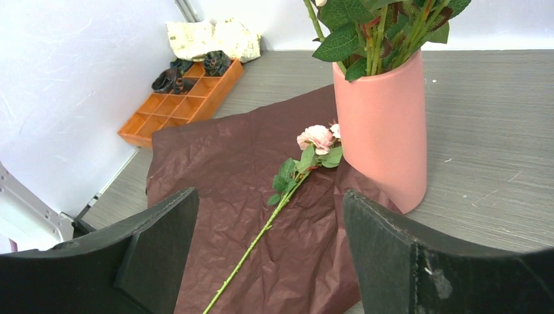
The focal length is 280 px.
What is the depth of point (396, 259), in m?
0.086
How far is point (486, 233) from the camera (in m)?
0.400
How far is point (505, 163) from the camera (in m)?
0.448
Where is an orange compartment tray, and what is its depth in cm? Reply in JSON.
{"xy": [168, 110], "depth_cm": 83.9}
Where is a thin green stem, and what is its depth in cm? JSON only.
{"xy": [287, 195], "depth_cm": 53.4}
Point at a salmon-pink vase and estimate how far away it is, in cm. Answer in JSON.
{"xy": [379, 101], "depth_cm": 28.7}
